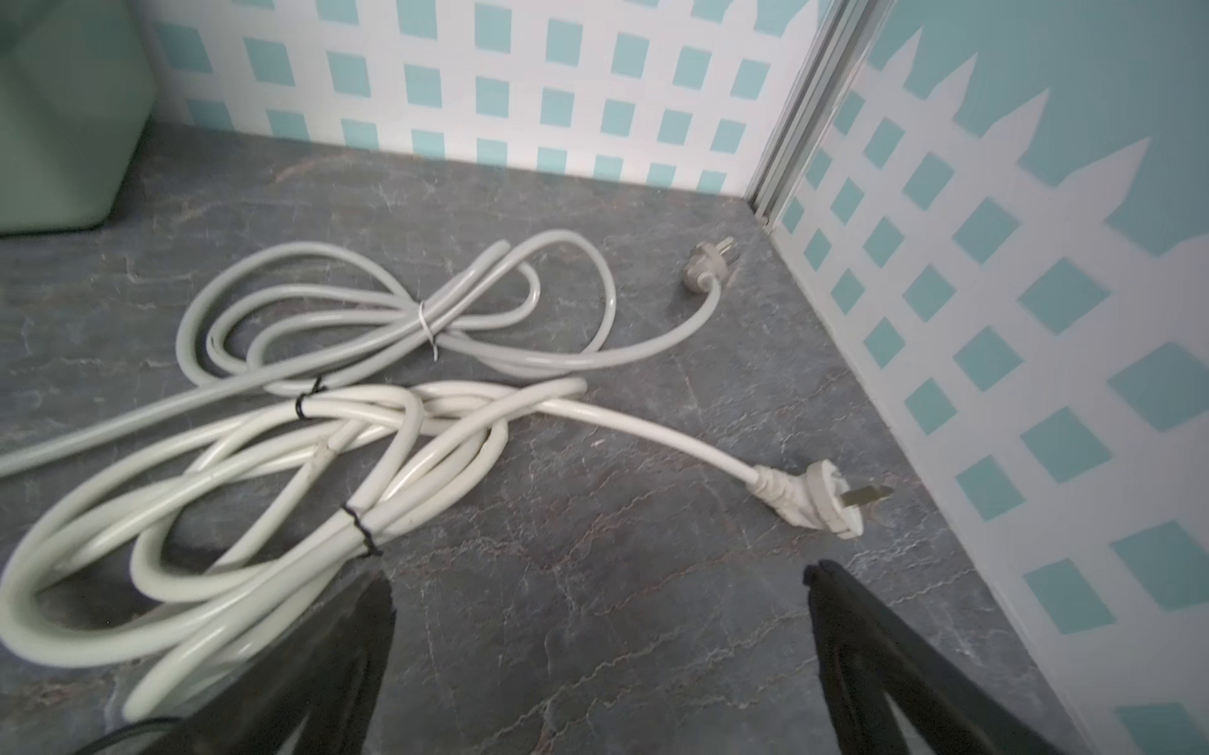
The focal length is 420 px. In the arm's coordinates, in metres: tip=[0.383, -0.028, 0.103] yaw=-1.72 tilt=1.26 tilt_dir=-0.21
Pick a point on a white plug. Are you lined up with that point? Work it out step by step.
White plug: pixel (825, 499)
Spot straight below the gripper: (554, 690)
Offset right in the picture ≈ 0.122 m
Offset up in the picture ≈ 0.071 m
Picture right, in the arm's axes = (cos(yaw), sin(yaw)) = (cos(-1.72), sin(-1.72)) = (-0.149, -0.989)
Picture up, in the arm's axes = (-sin(yaw), cos(yaw)) = (0.989, -0.149)
Move = offset right · picture right + offset up · picture up = 0.122 · (-0.149, -0.989) + 0.071 · (0.989, -0.149) = (0.052, -0.131) m
Target = tip + move = (0.383, -0.028) + (0.052, -0.131) = (0.435, -0.159) m
Distance to move = √(0.052² + (-0.131)²) = 0.141 m
Lined up (within 0.02 m)? 0.141 ≥ 0.02, so no
